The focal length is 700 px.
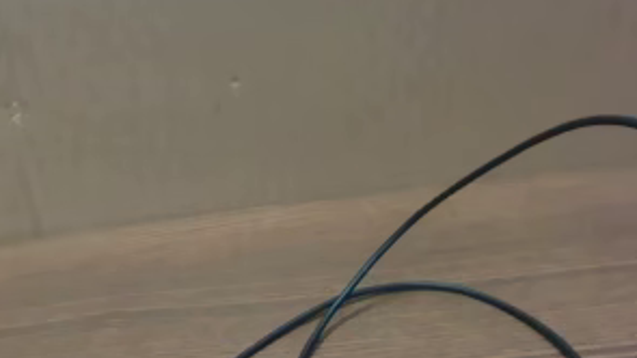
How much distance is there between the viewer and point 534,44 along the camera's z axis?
629mm

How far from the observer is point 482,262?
20.62 inches

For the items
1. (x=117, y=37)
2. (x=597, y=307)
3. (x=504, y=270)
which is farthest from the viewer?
(x=117, y=37)

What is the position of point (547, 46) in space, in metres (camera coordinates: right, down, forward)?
(0.181, -0.106, 0.631)

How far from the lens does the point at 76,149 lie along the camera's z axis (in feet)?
1.966

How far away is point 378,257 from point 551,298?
4.42 inches

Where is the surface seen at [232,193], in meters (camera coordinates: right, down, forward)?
(-0.079, 0.013, 0.633)

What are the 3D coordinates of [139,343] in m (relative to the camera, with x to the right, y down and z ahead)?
(-0.119, 0.110, 0.448)

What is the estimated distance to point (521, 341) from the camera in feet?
1.424

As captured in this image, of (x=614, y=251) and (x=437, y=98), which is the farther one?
(x=437, y=98)

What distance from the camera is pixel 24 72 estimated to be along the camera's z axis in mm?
571

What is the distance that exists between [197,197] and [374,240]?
0.552 feet

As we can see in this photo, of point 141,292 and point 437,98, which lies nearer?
point 141,292

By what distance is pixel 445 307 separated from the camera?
0.472 metres

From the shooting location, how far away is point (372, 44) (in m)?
0.608

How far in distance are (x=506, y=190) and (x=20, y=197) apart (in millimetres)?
425

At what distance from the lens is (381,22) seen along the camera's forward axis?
1.978 ft

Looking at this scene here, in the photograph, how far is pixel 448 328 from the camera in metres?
0.449

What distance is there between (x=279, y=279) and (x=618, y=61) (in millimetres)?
344

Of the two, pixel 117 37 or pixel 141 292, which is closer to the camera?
pixel 141 292

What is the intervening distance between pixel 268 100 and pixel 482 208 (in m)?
0.196

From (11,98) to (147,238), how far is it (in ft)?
0.557

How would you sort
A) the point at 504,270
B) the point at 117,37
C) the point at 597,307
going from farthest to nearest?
the point at 117,37 > the point at 504,270 > the point at 597,307
